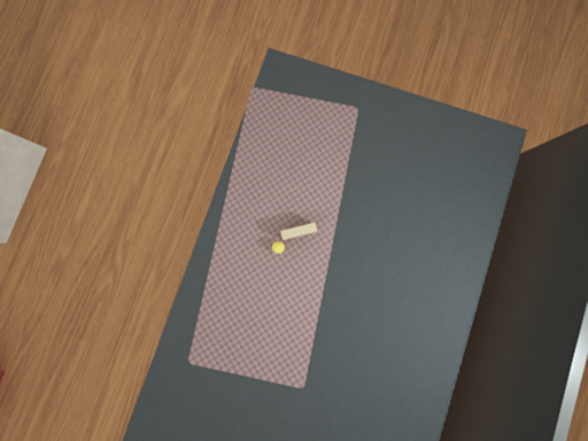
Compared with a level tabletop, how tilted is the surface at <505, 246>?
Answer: 90 degrees
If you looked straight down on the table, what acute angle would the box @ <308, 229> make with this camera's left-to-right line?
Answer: 14 degrees
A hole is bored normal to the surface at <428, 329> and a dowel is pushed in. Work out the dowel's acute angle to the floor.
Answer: 90 degrees
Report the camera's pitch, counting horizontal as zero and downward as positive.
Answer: 84 degrees
